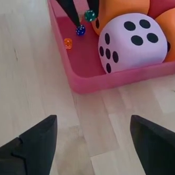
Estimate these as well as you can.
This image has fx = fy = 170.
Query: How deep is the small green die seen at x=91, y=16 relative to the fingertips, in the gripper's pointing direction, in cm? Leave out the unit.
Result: 20.8
